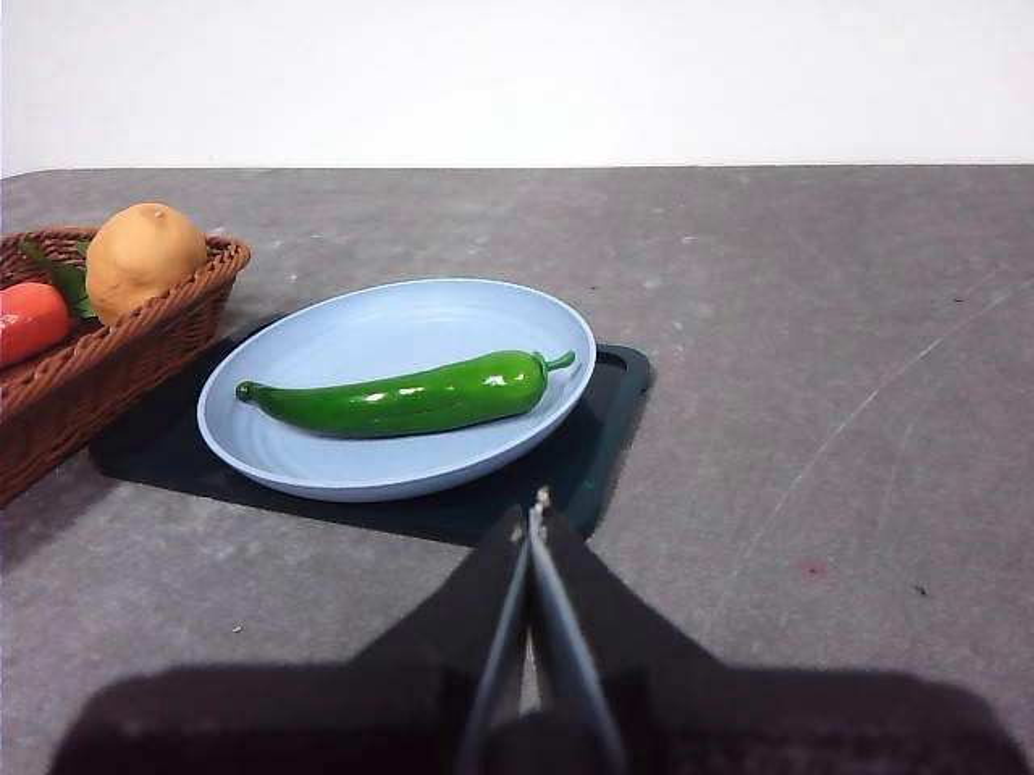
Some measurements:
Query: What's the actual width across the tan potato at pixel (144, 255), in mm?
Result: 67mm or so.
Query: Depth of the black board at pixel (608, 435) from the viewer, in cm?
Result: Somewhere near 34.8cm.
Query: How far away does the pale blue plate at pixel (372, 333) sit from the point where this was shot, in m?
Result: That's 0.439m.
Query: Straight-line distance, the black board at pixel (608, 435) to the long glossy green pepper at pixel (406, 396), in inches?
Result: About 3.8in apart.
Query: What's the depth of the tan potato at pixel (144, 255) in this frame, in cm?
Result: 39.4cm.
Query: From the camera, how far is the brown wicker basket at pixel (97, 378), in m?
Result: 0.364m or so.
